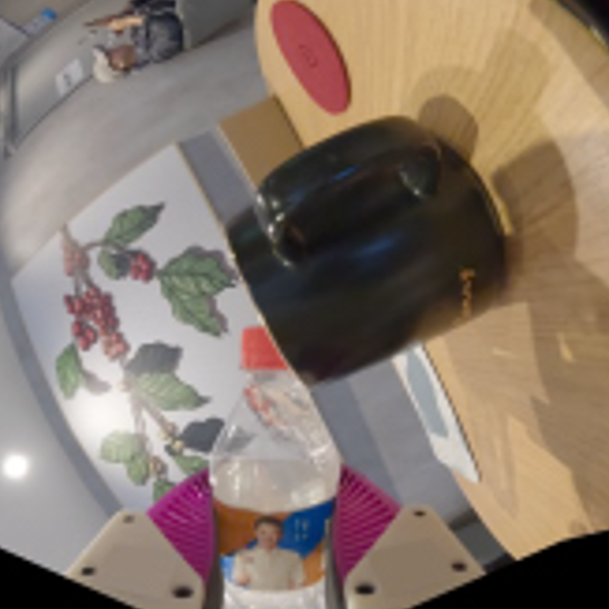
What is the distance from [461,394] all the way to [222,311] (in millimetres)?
1117

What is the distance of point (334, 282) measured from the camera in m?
0.106

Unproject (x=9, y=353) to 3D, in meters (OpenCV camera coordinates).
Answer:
(-1.701, 0.229, 1.289)

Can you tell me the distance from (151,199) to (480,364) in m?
1.425

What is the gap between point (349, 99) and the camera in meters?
0.188

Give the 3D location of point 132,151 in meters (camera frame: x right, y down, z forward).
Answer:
(-0.814, -0.783, 1.317)

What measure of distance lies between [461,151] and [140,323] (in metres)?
1.404

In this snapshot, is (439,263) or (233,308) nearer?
(439,263)

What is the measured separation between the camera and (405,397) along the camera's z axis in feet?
4.450

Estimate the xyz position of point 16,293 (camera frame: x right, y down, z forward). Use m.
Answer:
(-1.581, -0.117, 1.283)

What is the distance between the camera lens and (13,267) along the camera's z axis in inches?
51.77

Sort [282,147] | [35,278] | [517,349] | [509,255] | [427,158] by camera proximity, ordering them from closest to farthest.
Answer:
[427,158] → [509,255] → [517,349] → [282,147] → [35,278]

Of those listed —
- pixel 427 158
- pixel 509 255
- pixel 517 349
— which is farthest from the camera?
pixel 517 349

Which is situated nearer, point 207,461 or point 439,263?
point 439,263

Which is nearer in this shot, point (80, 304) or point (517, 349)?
point (517, 349)

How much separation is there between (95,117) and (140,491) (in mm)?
2056

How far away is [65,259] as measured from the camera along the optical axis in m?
1.281

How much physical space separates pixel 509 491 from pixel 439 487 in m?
1.468

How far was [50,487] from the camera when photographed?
1.117 m

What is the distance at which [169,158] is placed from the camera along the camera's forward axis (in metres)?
1.279

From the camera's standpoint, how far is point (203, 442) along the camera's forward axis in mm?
1296

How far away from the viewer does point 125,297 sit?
128.2 centimetres

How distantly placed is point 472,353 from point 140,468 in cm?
160.6
